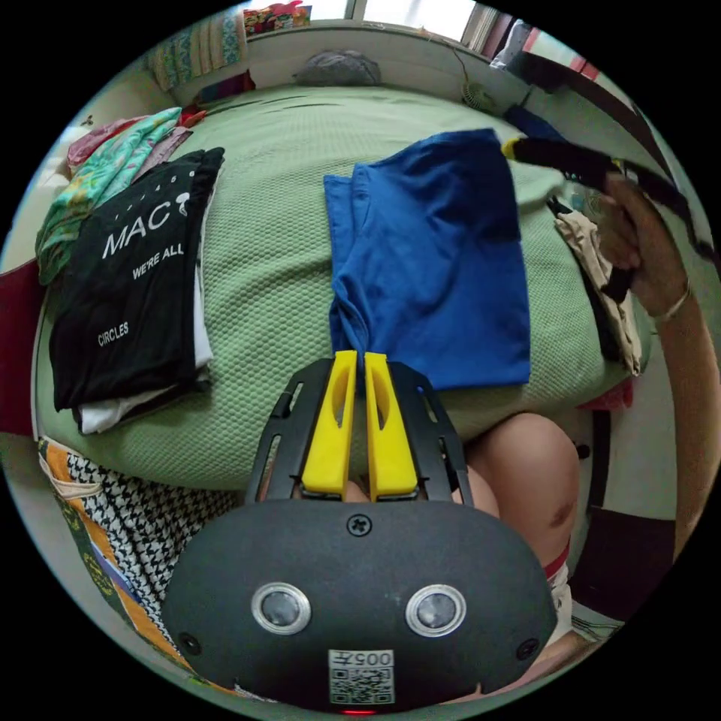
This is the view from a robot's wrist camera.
For this image, determine the depth of the point at x=261, y=295. [centimetres]
=> 22.0 centimetres
Say the depth of the point at x=234, y=297. [centimetres]
=> 21.4 centimetres
does the point at x=529, y=401 sit further than 15 centimetres away from the lens
(yes/no)
=> Yes
The point at x=457, y=417 is it farther from camera than the point at x=198, y=359? (yes/no)
=> Yes
Give me the depth of the point at x=266, y=407. [centimetres]
=> 21.5 centimetres
Along the viewing direction, how far away is the point at x=262, y=194, in centimetres?
=> 23.2 centimetres
What distance separates the point at x=234, y=297 from the point at x=266, y=407, in centimetres?
=> 13.4 centimetres
